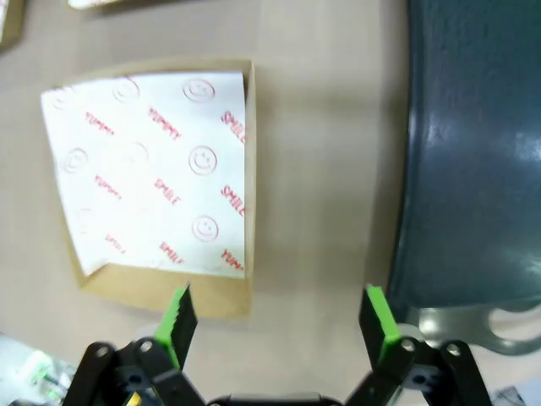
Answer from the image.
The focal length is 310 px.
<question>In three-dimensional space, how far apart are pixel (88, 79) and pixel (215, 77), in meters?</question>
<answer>around 0.078 m</answer>
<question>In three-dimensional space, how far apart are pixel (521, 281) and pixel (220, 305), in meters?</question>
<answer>around 0.227 m</answer>
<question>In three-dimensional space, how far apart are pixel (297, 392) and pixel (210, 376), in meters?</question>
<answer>around 0.074 m</answer>
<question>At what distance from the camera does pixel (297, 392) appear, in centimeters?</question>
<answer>around 22.6 cm</answer>
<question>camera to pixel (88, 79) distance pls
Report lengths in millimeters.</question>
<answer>around 144 mm</answer>
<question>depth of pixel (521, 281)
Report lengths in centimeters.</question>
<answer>around 18.1 cm</answer>
